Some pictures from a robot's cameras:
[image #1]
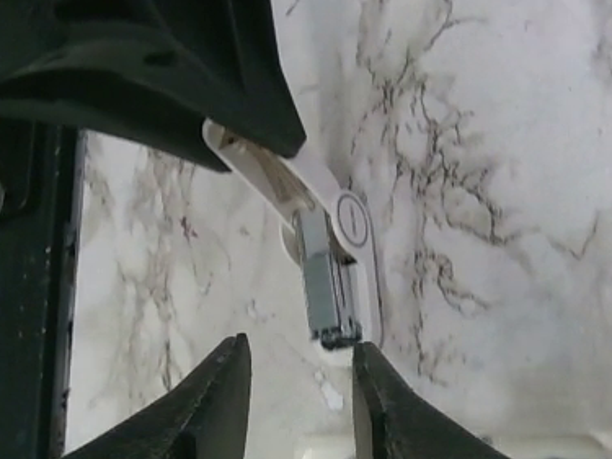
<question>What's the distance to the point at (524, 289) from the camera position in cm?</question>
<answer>It's 22.3 cm away.</answer>
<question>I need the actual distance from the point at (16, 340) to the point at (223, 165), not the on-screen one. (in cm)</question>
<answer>Somewhere around 20.0 cm.</answer>
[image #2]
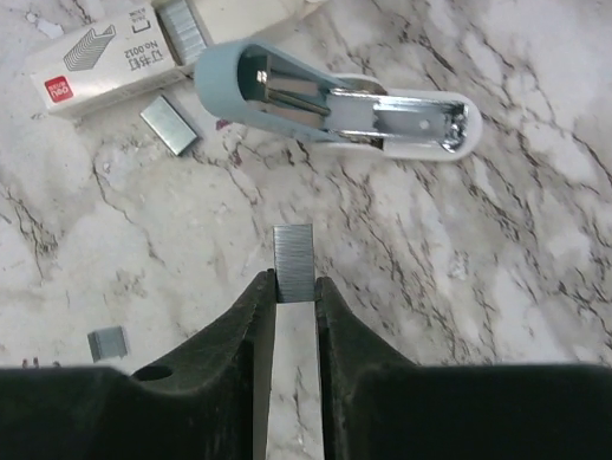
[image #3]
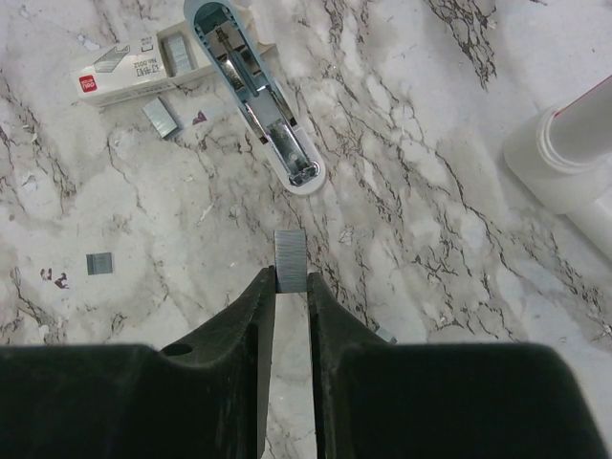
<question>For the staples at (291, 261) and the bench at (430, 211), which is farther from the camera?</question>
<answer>The more distant is the bench.</answer>
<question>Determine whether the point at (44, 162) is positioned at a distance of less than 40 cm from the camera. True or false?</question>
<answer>True.</answer>
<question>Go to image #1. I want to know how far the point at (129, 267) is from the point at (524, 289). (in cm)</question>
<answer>It's about 19.5 cm.</answer>
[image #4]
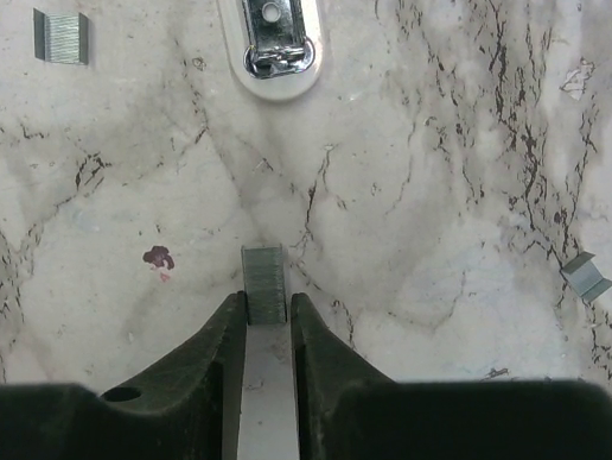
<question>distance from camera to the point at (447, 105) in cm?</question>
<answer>The depth is 14.5 cm.</answer>
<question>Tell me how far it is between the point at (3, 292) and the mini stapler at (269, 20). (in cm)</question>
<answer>They're about 11.9 cm apart.</answer>
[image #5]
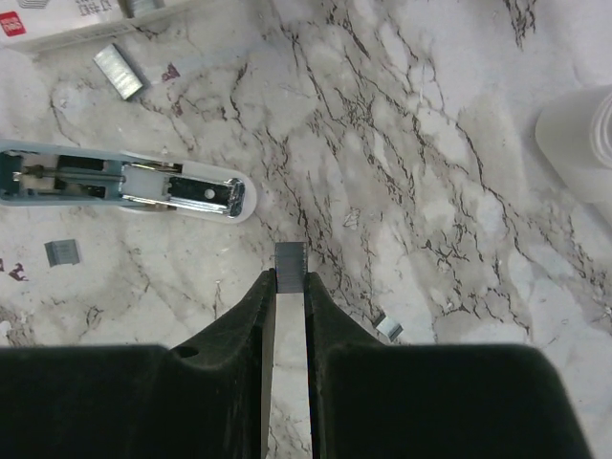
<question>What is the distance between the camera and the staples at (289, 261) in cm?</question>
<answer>Close to 14.4 cm.</answer>
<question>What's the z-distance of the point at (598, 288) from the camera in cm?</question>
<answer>It's about 20.4 cm away.</answer>
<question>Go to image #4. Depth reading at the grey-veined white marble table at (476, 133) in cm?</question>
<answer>The camera is 14.8 cm from the grey-veined white marble table at (476, 133).</answer>
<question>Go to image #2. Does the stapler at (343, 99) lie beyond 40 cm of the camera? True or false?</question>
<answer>False.</answer>
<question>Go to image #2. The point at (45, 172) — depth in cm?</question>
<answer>20.5 cm from the camera.</answer>
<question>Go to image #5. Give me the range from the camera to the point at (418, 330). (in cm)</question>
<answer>I'd say 20.9 cm.</answer>
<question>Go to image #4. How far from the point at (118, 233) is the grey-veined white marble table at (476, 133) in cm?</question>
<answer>About 11.7 cm, straight-line.</answer>
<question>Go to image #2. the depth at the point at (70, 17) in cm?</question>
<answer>Somewhere near 20.1 cm.</answer>
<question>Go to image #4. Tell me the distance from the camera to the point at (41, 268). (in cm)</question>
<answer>It's 14.5 cm away.</answer>
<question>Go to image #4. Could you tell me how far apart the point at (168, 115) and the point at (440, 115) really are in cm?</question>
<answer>It's about 8.3 cm.</answer>
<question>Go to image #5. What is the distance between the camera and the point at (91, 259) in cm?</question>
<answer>About 20.1 cm from the camera.</answer>
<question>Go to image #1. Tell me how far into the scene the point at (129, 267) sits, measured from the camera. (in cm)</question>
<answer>Roughly 32.5 cm from the viewpoint.</answer>
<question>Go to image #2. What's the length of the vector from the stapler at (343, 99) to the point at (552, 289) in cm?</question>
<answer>~11.5 cm</answer>
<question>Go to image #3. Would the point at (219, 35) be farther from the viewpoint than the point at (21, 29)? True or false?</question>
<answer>False.</answer>
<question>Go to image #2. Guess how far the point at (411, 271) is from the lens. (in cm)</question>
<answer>Estimated at 19.3 cm.</answer>
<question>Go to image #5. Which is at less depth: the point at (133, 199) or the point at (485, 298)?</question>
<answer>I'd say the point at (133, 199).</answer>
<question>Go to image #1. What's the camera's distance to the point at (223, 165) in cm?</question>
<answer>It's roughly 23.3 cm from the lens.</answer>
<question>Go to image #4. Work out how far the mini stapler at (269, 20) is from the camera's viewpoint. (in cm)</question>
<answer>About 13.3 cm from the camera.</answer>
